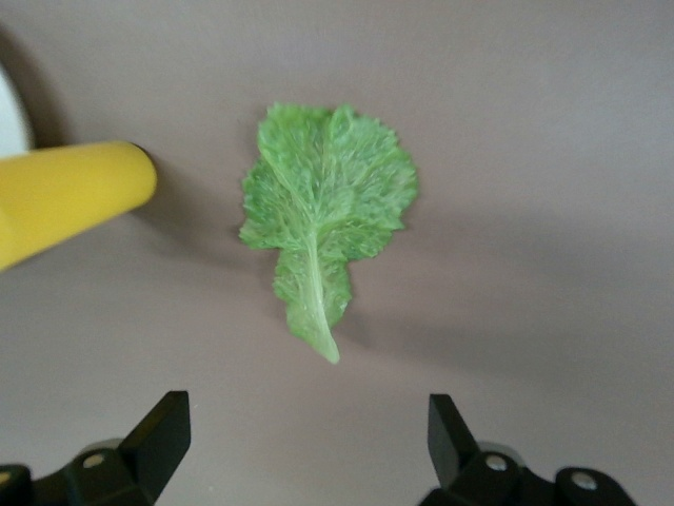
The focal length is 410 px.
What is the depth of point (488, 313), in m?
0.32
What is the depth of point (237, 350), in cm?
33.5
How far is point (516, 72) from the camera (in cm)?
25.9
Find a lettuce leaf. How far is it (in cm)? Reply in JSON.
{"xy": [328, 211], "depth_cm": 27.7}
